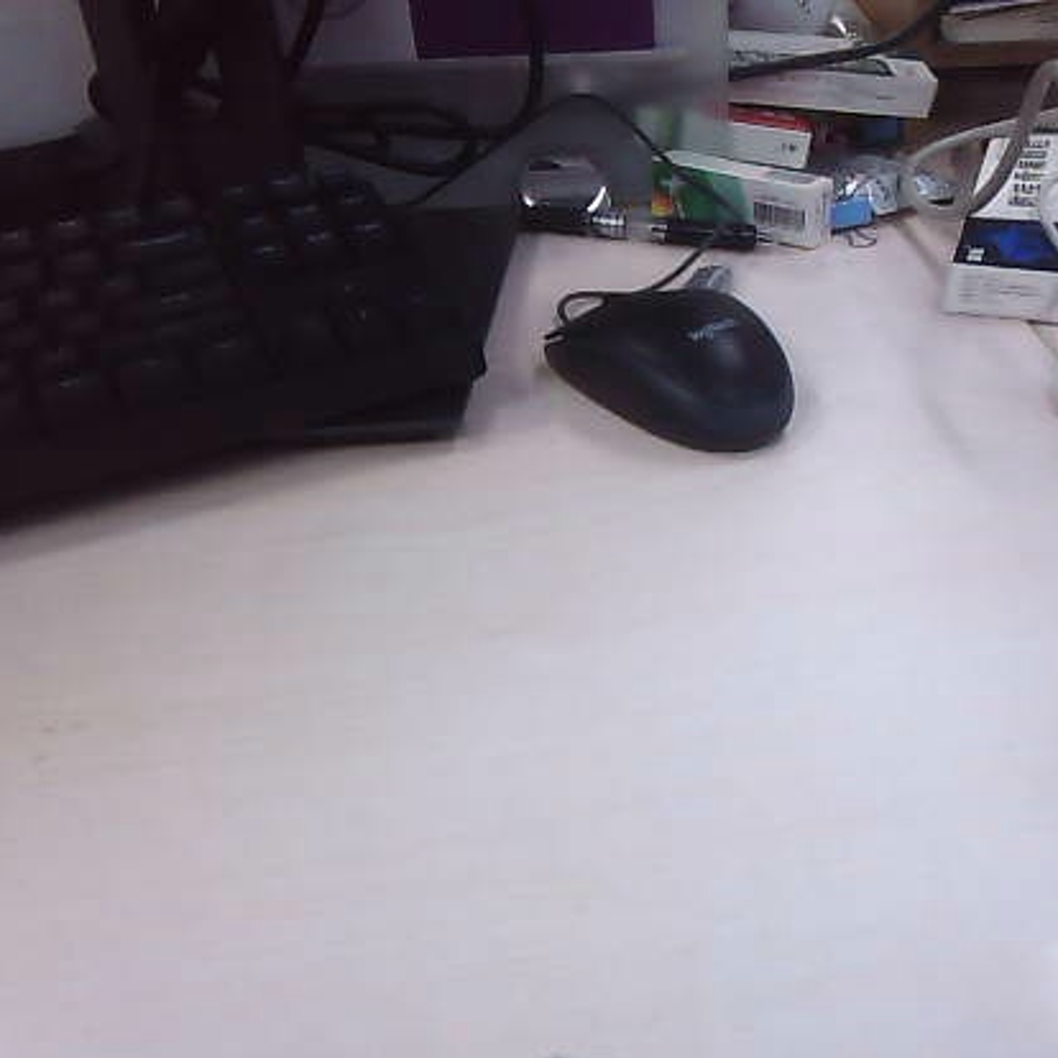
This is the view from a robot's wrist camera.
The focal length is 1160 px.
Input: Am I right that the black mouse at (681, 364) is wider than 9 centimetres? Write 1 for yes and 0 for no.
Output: 0
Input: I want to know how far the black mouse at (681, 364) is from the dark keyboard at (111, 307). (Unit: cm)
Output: 19.6 centimetres
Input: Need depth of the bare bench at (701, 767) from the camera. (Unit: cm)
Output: 28.6 centimetres
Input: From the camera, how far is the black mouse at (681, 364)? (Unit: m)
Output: 0.394 metres
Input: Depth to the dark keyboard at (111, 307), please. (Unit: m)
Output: 0.398 metres
